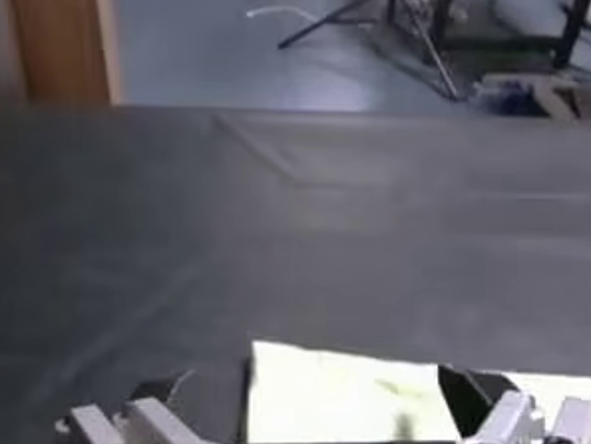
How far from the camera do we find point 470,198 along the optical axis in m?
0.33

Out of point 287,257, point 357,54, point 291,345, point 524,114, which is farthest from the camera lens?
point 357,54

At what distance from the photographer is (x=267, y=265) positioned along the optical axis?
0.933ft

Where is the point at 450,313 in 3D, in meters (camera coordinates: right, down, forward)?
(0.065, 0.038, 0.272)

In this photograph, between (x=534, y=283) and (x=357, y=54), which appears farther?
(x=357, y=54)

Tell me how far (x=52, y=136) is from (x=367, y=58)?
2.07 meters

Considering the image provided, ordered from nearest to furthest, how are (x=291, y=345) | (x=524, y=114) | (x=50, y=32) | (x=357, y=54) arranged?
1. (x=291, y=345)
2. (x=50, y=32)
3. (x=524, y=114)
4. (x=357, y=54)

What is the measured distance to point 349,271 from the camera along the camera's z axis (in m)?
0.29

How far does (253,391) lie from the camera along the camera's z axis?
0.23m

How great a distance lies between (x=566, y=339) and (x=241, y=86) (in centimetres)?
192.3

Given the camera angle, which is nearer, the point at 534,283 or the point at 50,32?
the point at 534,283

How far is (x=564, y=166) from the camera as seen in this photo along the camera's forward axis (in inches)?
14.30

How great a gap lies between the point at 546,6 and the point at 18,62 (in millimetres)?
2515

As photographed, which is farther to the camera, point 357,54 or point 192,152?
point 357,54

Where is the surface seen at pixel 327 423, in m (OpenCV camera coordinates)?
(0.011, 0.069, 0.225)

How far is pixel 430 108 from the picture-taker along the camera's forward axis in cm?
206.6

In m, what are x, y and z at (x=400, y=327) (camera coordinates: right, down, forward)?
(0.043, 0.043, 0.264)

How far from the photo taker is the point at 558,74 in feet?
7.50

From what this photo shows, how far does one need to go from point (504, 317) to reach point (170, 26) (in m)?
2.33

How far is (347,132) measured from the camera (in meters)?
0.37

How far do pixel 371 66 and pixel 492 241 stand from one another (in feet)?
6.65

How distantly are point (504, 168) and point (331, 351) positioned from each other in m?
0.17

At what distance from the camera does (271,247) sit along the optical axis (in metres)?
0.29
